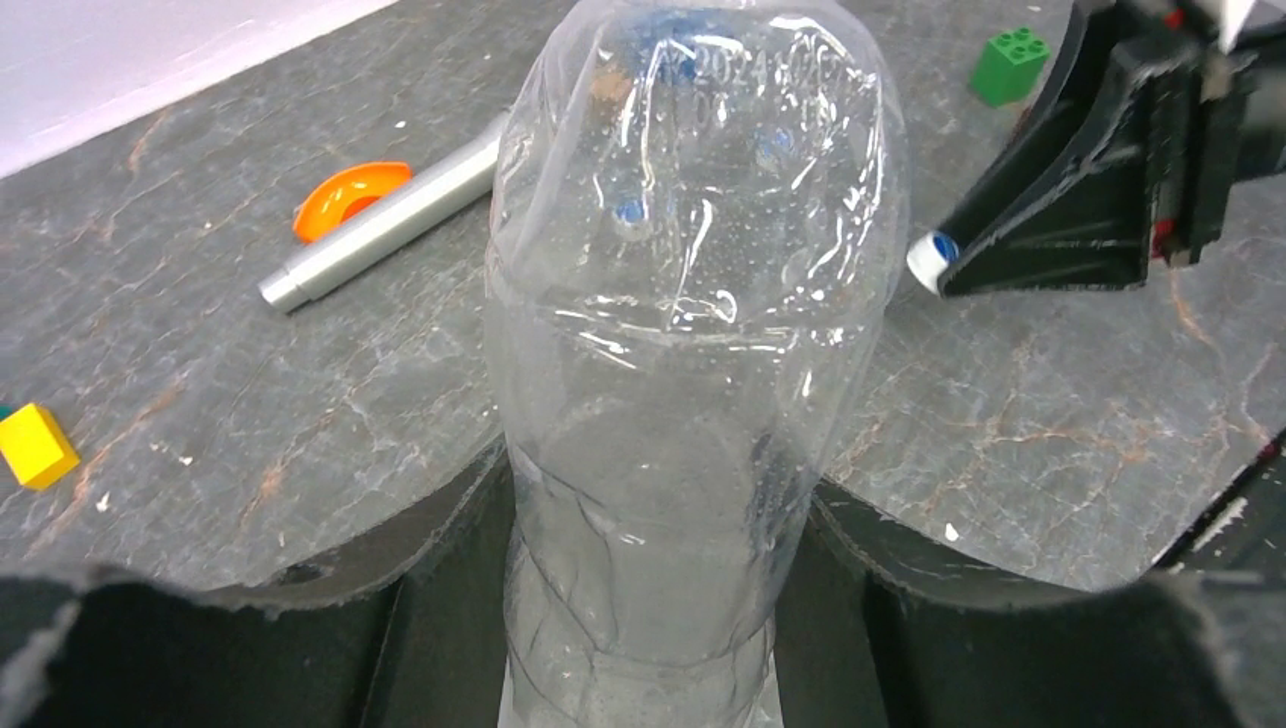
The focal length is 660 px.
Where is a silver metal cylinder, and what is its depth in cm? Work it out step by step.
Location: (452, 182)
Edges: (380, 200), (408, 241)
Size in the image = √((408 − 380)² + (241 − 200)²) = 50 px
Physical size ≈ 3.1 cm
Distance = focal length × physical size ÷ size in the image = 660 × 3.1 ÷ 50 = 40.9 cm
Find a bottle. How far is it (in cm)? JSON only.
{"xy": [693, 251], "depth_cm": 10.3}
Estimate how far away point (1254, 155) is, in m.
0.237
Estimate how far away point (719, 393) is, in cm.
10.4
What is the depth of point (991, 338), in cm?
40.0
